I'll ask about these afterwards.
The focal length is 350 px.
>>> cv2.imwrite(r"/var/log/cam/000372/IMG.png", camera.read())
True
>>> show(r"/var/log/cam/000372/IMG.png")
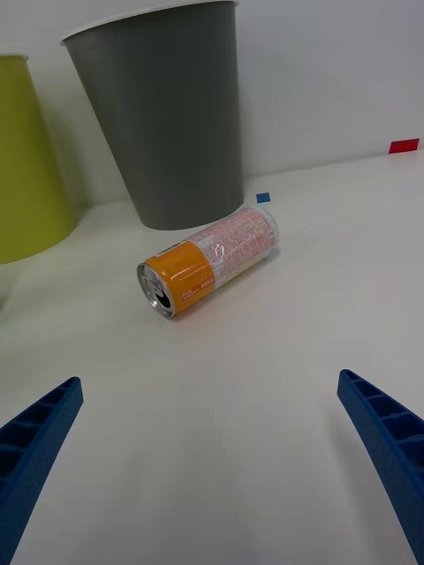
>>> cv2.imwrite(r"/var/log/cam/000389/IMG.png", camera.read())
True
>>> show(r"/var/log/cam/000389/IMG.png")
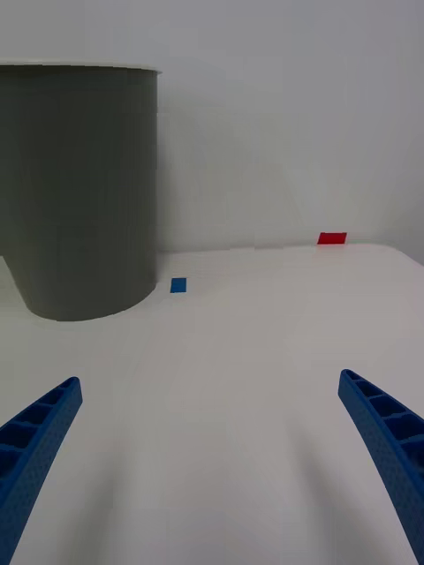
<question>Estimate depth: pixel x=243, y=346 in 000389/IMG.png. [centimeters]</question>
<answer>~32.0 cm</answer>
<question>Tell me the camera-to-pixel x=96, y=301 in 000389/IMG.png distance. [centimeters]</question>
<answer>~35.7 cm</answer>
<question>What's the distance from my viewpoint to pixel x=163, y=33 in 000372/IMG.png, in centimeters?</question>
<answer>~32.6 cm</answer>
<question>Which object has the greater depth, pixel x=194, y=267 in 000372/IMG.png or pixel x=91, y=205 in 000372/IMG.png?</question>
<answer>pixel x=91, y=205 in 000372/IMG.png</answer>
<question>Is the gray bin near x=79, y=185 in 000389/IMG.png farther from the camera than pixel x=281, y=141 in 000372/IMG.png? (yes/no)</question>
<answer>no</answer>
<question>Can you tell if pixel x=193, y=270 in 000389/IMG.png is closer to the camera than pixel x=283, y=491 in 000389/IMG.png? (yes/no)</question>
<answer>no</answer>
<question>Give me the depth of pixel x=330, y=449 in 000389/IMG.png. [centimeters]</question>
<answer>~22.3 cm</answer>
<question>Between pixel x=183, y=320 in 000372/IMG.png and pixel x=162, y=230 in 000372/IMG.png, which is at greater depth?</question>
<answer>pixel x=162, y=230 in 000372/IMG.png</answer>
